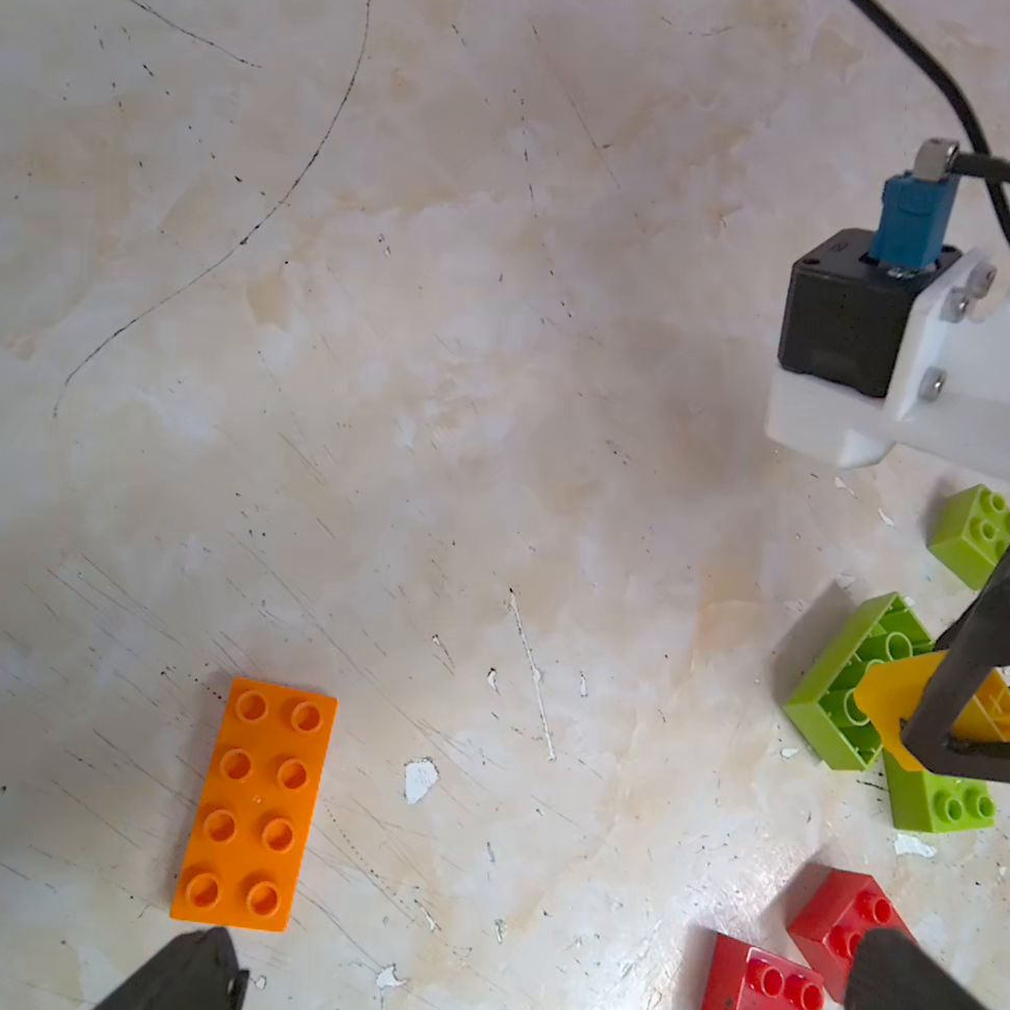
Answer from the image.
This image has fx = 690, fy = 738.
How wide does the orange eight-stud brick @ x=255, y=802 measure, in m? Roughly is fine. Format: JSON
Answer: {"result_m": 0.03}
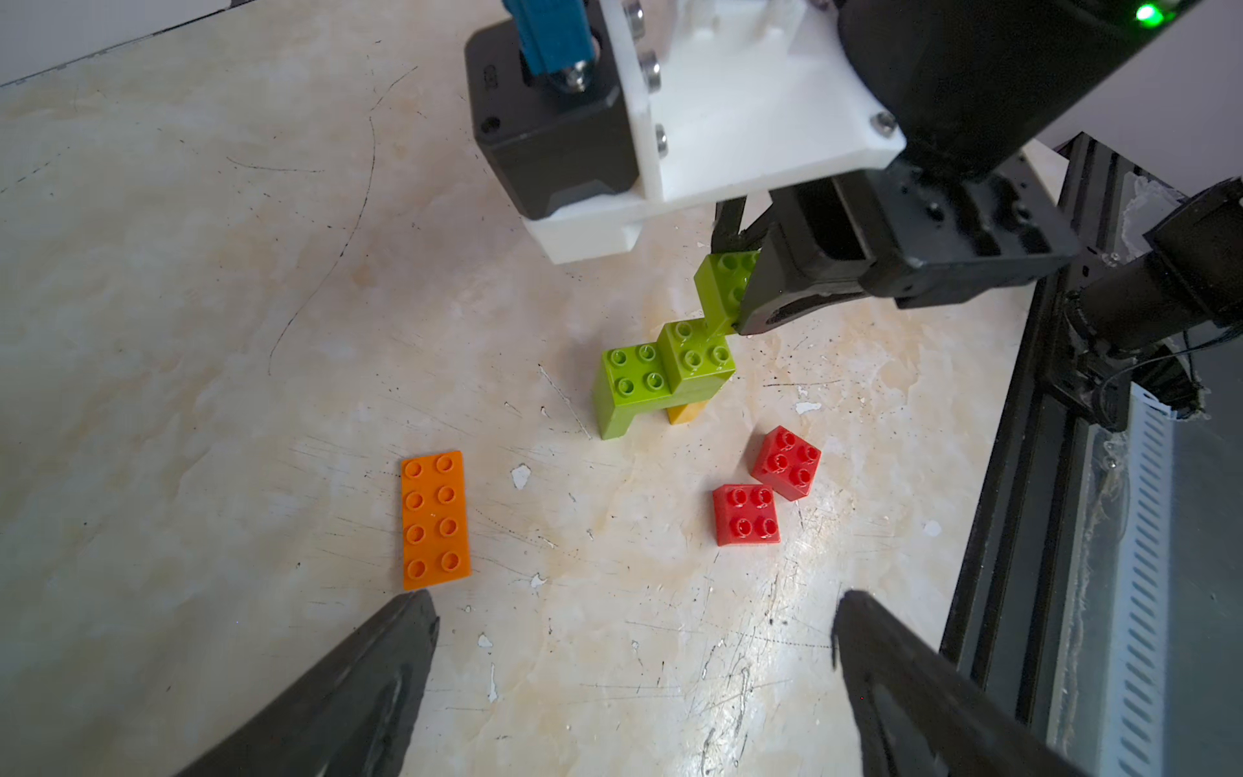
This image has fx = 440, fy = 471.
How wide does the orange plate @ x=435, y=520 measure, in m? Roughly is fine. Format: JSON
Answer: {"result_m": 0.03}
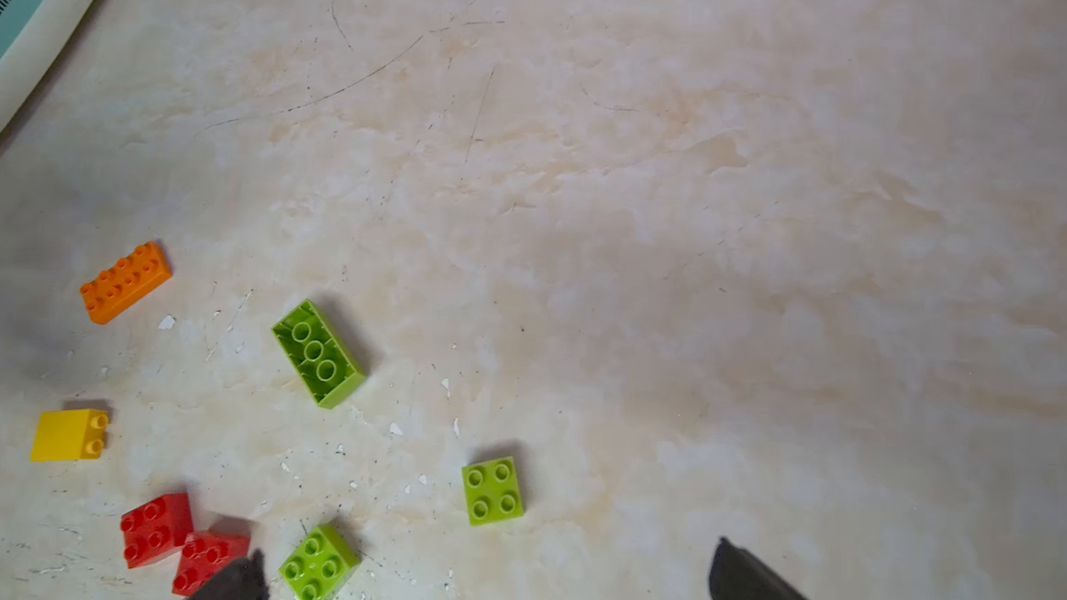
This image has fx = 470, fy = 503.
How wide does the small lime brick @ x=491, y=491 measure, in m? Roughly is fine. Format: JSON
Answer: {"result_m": 0.03}
